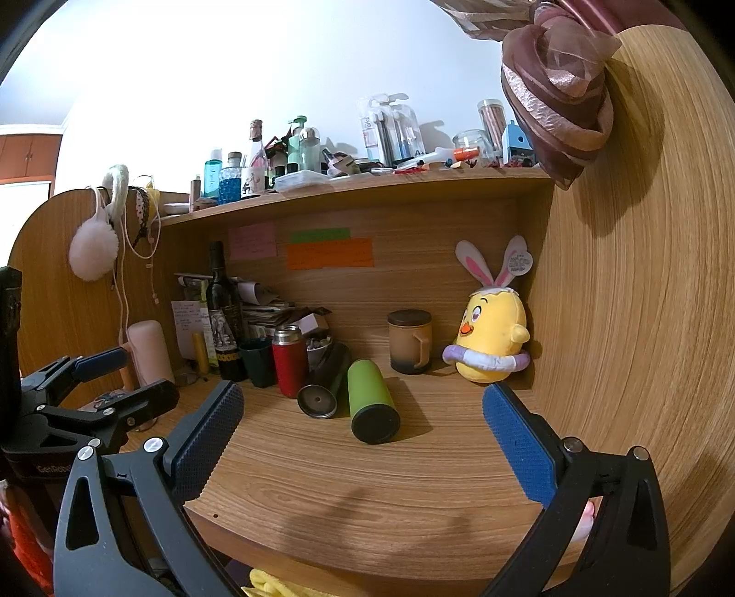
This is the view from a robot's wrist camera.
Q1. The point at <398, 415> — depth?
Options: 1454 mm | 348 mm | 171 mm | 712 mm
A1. 348 mm

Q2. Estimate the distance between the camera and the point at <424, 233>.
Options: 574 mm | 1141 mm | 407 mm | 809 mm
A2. 574 mm

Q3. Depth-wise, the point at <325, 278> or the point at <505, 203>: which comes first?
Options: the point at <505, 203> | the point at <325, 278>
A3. the point at <505, 203>

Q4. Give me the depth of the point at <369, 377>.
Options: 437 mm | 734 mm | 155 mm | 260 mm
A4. 437 mm

